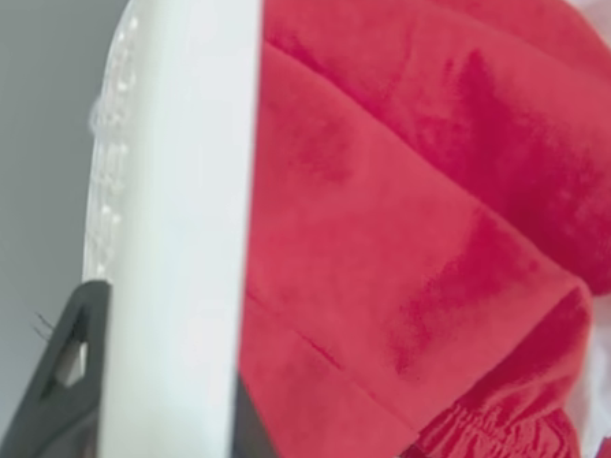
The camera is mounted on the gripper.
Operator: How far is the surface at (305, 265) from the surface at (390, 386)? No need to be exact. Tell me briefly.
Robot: Roughly 1 inch.
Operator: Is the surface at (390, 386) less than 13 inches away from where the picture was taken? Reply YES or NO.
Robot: YES
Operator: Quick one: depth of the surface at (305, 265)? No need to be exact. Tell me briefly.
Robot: It's 5 inches away.
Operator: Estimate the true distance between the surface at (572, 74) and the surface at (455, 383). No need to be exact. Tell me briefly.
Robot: approx 3 inches
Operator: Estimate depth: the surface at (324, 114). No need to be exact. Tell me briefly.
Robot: It's about 5 inches away.
